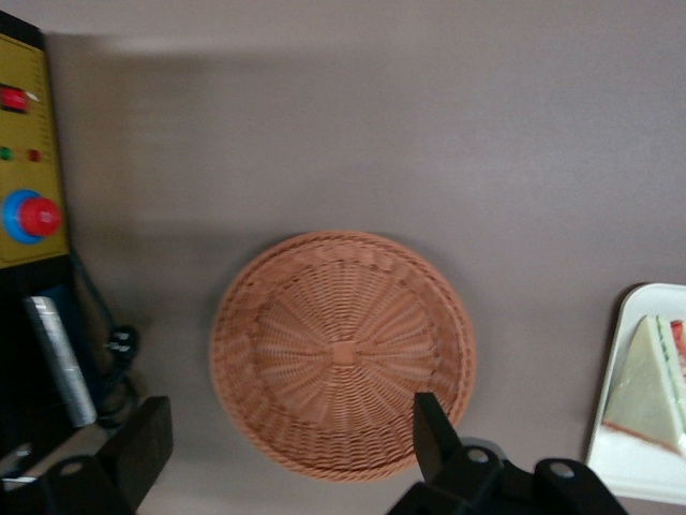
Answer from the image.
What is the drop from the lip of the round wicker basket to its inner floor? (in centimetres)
4.6
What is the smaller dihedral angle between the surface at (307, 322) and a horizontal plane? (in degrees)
1
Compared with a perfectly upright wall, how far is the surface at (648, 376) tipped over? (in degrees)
47
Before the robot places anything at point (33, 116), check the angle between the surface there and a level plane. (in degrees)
87
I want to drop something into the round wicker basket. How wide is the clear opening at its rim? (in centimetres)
27.2
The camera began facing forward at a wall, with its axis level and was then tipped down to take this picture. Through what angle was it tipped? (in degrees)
79
